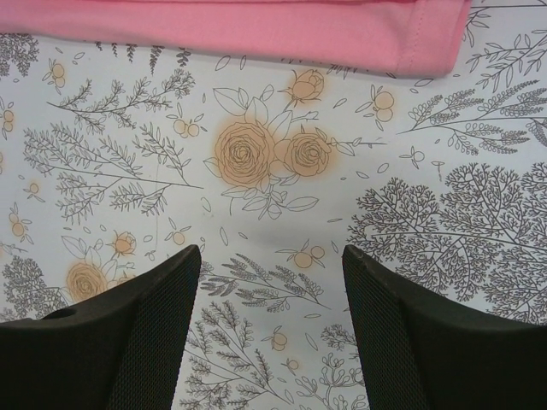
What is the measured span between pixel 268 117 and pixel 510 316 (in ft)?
0.595

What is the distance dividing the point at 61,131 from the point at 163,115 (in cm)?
8.8

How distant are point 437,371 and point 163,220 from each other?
208 millimetres

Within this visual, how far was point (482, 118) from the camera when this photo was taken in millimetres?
176

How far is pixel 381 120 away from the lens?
189mm

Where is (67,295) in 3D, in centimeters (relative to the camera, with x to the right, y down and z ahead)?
(-17.0, 7.2, 27.5)

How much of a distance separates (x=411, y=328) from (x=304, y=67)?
163 millimetres

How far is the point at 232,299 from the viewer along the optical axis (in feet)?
0.769

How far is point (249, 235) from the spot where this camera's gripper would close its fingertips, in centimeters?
7.5

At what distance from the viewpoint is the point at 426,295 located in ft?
0.295

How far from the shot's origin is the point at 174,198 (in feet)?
0.763

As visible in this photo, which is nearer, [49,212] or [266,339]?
[266,339]

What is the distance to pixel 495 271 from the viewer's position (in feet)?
0.612

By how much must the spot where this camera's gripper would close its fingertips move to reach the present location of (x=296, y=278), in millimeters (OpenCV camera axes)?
(16, 27, 70)

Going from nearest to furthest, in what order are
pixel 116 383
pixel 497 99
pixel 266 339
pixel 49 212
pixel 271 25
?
pixel 116 383
pixel 497 99
pixel 271 25
pixel 266 339
pixel 49 212

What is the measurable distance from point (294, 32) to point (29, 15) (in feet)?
0.635

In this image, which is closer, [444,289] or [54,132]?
[444,289]

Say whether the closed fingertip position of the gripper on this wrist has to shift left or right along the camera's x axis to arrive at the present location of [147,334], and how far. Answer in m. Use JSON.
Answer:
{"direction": "left", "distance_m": 0.032}

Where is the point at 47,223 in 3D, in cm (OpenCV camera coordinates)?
(-18.2, 1.2, 26.7)

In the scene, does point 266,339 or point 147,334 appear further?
point 266,339

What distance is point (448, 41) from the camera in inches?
6.41

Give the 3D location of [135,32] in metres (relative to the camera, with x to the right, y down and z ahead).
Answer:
(-0.087, -0.111, 0.210)

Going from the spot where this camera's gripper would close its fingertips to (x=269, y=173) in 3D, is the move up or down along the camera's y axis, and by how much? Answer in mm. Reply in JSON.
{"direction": "up", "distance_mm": 41}

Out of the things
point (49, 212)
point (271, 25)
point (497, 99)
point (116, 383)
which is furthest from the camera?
point (49, 212)

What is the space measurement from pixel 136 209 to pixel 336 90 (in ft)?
0.525

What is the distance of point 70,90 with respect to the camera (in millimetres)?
240

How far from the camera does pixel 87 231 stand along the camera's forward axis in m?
0.258
